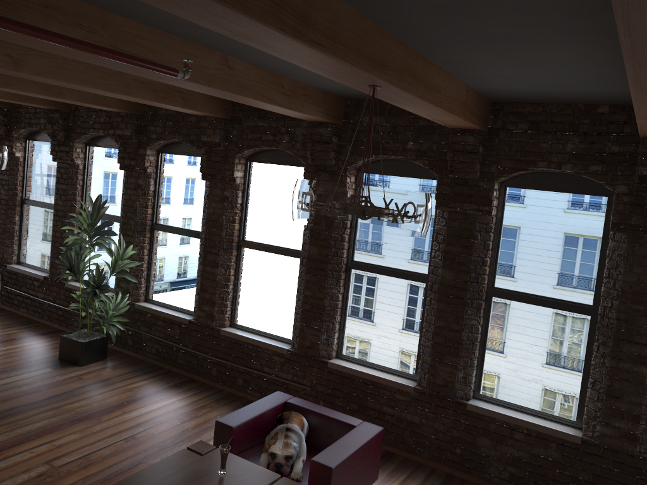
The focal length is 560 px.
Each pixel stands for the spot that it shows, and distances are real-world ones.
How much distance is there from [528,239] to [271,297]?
2.90 metres

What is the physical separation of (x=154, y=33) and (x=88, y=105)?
349cm

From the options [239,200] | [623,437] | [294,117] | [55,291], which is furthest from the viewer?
[55,291]

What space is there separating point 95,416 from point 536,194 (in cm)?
470

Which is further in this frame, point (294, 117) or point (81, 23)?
point (294, 117)

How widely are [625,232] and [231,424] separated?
3440mm

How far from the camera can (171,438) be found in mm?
5238

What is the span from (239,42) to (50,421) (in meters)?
4.06

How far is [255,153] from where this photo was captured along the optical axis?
21.2ft

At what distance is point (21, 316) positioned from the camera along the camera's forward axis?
8.47 metres

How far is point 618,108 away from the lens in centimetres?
440

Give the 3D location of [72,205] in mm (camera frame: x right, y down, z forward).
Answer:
(-3601, -159, 8025)

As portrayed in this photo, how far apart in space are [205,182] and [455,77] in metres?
3.67

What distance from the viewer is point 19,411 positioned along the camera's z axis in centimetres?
545

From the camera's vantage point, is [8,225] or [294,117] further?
[8,225]

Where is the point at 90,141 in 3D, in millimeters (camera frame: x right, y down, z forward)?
(-3331, -1078, 7985)

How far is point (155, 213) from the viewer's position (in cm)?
733

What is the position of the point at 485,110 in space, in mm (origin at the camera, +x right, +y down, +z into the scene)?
(1383, -904, 4777)

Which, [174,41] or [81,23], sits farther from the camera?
[174,41]

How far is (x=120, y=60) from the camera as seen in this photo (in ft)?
8.55

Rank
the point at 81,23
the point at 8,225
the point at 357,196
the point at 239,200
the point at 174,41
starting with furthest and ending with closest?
1. the point at 8,225
2. the point at 239,200
3. the point at 174,41
4. the point at 81,23
5. the point at 357,196

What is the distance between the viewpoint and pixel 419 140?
5.24 metres

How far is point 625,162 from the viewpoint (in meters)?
4.39
